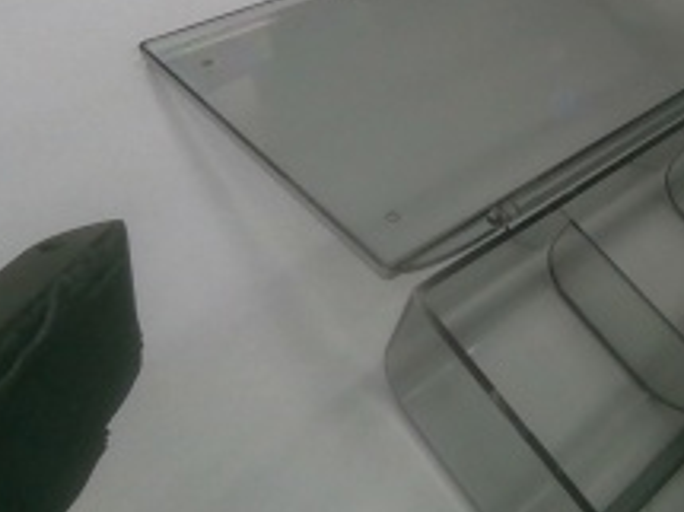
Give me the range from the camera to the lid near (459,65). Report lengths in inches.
The lid near (459,65) appears at a camera distance of 9.6 in.
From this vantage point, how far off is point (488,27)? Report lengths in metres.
The estimated depth of point (488,27) from the camera is 0.256 m.
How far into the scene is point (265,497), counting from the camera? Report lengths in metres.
Point (265,497) appears at a camera distance of 0.163 m.
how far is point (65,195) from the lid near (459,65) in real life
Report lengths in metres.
The actual distance between the lid near (459,65) and point (65,195) is close to 0.139 m.
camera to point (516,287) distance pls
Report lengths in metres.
The range from the camera to point (516,287) is 0.199 m.
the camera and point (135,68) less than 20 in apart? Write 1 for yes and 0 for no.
1
